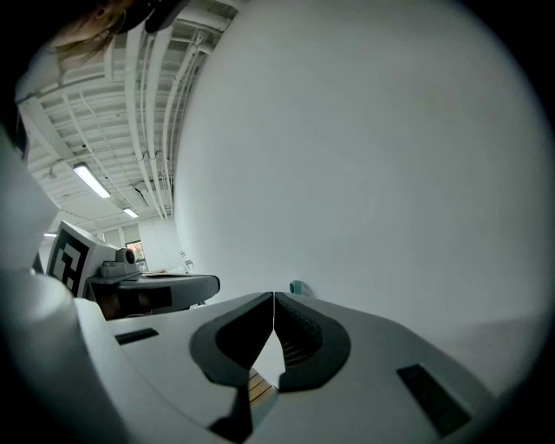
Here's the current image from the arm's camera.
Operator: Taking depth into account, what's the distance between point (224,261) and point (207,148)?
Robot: Around 51.2 centimeters
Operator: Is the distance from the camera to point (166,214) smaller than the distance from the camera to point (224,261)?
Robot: No
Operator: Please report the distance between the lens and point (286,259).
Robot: Around 26.0 centimeters
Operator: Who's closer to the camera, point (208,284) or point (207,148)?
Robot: Point (208,284)
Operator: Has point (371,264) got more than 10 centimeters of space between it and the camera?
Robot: Yes
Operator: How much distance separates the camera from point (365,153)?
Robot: Around 13.5 centimeters
